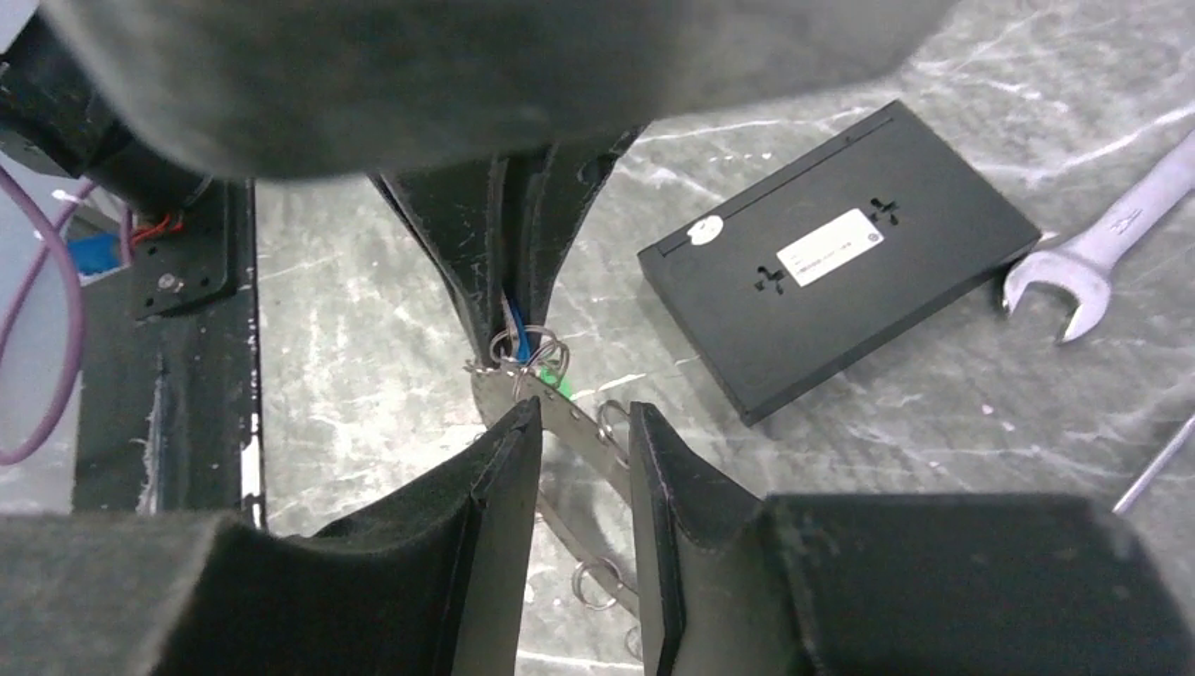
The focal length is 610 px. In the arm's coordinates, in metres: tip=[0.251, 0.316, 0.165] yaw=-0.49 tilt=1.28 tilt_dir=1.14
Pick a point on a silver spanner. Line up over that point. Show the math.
Silver spanner: pixel (1073, 266)
Going straight down, the gripper lands at: (659, 500)
Error right in the image ≈ 0.198 m
Error up in the image ≈ 0.099 m
Image right, in the arm's axes = (cos(yaw), sin(yaw)) = (cos(-0.49), sin(-0.49)) = (0.882, -0.471)
Image up, in the arm's axes = (-sin(yaw), cos(yaw)) = (0.471, 0.882)
Move = error right × image right + error up × image up = 0.198 × (0.882, -0.471) + 0.099 × (0.471, 0.882) = (0.221, -0.006) m
Target = tip + move = (0.251, 0.316) + (0.221, -0.006) = (0.472, 0.310) m
Distance to move = √(0.221² + (-0.006)²) = 0.221 m
Lined up to begin with (within 0.02 m)? 0.221 ≥ 0.02, so no
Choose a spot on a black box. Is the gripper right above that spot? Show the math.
Black box: pixel (785, 303)
Going straight down, the gripper lands at: (659, 500)
Error right in the image ≈ 0.065 m
Error up in the image ≈ 0.084 m
Image right, in the arm's axes = (cos(yaw), sin(yaw)) = (cos(-0.49), sin(-0.49)) = (0.882, -0.471)
Image up, in the arm's axes = (-sin(yaw), cos(yaw)) = (0.471, 0.882)
Move = error right × image right + error up × image up = 0.065 × (0.882, -0.471) + 0.084 × (0.471, 0.882) = (0.097, 0.043) m
Target = tip + move = (0.251, 0.316) + (0.097, 0.043) = (0.348, 0.359) m
Distance to move = √(0.097² + 0.043²) = 0.106 m
Lined up (within 0.02 m)? 0.106 ≥ 0.02, so no
